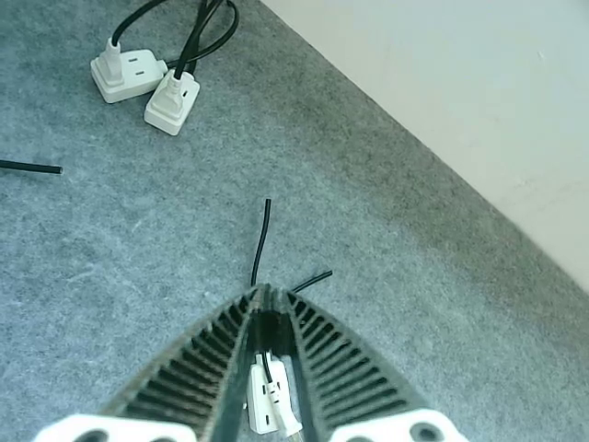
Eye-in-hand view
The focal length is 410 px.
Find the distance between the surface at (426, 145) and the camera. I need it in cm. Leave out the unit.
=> 44.5
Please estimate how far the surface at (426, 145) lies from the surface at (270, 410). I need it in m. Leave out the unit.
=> 0.303
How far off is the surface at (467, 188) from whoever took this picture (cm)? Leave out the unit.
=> 46.7
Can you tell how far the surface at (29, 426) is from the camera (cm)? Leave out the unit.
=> 26.8
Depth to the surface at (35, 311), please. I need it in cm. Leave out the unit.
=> 28.6
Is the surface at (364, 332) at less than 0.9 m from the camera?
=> yes
